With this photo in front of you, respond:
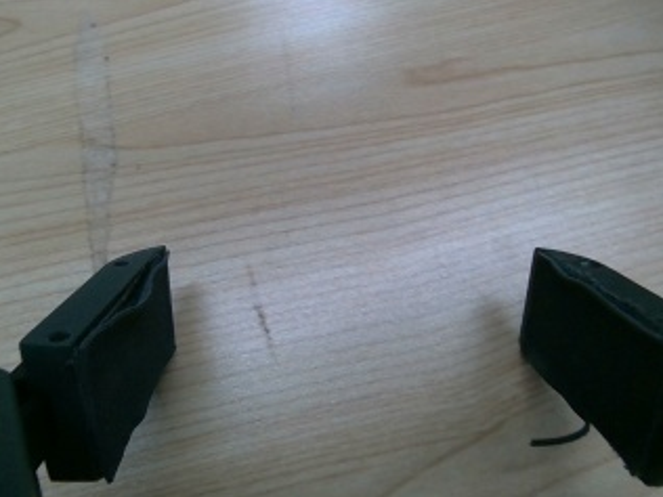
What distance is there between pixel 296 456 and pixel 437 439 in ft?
0.10

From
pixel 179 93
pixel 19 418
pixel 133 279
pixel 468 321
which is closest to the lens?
pixel 19 418

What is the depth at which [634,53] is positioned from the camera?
0.459ft

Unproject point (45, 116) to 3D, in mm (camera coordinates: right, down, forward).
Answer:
(-81, -37, 123)

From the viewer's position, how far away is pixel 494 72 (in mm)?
135

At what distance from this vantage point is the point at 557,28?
0.469 feet

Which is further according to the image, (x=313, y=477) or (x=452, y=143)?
(x=452, y=143)

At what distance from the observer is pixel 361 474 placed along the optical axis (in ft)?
0.31

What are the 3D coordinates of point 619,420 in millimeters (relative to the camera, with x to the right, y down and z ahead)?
(44, 26, 71)

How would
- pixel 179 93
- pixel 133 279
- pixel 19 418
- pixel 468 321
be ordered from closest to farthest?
pixel 19 418 < pixel 133 279 < pixel 468 321 < pixel 179 93

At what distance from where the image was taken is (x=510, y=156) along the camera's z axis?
0.408 ft

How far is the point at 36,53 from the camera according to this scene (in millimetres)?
132

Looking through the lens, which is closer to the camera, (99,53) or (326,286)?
(326,286)

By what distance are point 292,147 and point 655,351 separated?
0.09 metres

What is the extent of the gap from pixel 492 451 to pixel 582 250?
54mm

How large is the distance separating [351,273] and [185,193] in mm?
47

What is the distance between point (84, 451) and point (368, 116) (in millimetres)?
103

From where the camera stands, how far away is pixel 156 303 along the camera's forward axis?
81 millimetres

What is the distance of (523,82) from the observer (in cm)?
13.4

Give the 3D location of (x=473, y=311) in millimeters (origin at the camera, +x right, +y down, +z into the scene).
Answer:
(33, 15, 108)

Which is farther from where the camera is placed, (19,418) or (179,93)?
(179,93)

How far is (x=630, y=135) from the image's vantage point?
0.422 ft
